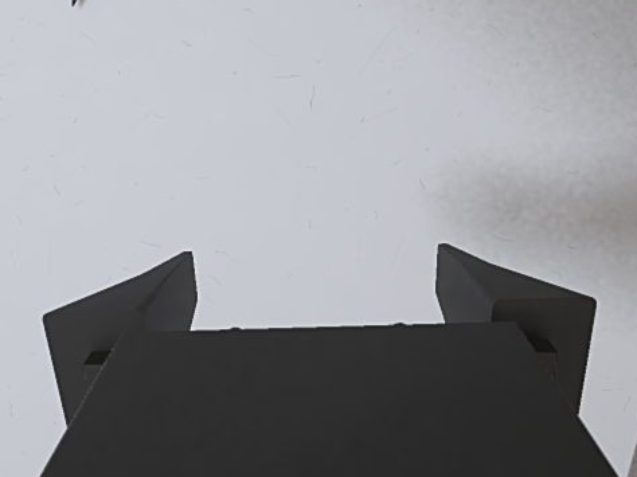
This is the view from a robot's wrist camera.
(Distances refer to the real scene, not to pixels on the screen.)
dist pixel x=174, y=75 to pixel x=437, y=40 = 16.5 centimeters
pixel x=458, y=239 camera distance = 39.3 centimeters
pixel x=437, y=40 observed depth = 33.5 centimeters
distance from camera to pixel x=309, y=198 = 37.7 centimeters
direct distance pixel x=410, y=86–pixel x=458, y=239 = 11.5 centimeters
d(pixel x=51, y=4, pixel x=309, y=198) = 19.9 centimeters
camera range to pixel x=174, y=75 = 34.0 centimeters
